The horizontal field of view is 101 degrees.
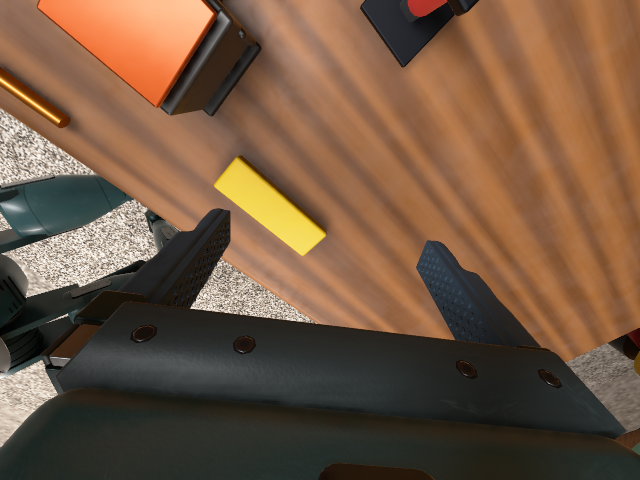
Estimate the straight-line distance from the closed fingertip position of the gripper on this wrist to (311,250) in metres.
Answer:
0.240

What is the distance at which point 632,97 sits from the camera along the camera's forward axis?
0.998 ft

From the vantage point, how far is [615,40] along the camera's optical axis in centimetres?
27.7

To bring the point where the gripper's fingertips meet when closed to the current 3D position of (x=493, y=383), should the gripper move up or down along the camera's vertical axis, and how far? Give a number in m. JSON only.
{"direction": "down", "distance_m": 0.031}

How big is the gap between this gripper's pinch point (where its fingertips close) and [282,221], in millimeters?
203

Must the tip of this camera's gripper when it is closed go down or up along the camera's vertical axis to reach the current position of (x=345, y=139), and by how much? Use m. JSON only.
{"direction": "up", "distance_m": 0.120}

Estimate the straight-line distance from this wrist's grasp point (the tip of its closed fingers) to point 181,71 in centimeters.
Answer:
17.1

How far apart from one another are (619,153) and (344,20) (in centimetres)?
37.8

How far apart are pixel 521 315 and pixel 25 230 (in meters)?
0.934

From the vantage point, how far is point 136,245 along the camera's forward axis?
125.0 centimetres

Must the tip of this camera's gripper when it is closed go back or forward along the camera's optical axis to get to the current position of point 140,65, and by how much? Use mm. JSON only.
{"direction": "forward", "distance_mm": 40}

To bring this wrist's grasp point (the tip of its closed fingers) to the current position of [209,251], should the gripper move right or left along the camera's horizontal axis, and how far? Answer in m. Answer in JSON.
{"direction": "left", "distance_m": 0.053}

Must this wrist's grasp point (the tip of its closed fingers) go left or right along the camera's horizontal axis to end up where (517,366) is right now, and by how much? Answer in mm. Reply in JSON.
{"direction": "right", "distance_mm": 43}

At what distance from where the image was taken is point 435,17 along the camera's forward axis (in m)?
0.256

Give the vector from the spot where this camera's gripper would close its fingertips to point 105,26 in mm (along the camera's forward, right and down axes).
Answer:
(28, -151, -146)

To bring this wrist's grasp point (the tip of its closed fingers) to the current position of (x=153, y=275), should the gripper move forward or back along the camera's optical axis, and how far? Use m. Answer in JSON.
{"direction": "back", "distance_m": 0.064}

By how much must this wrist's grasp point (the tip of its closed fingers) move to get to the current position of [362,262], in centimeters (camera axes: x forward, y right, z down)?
(25.2, 6.0, 3.4)

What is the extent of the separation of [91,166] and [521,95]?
511 mm

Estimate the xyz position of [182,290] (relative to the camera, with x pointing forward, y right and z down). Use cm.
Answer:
(9.3, -4.8, 1.8)

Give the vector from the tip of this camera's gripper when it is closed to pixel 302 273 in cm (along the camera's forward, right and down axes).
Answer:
(25.9, -3.2, 5.2)
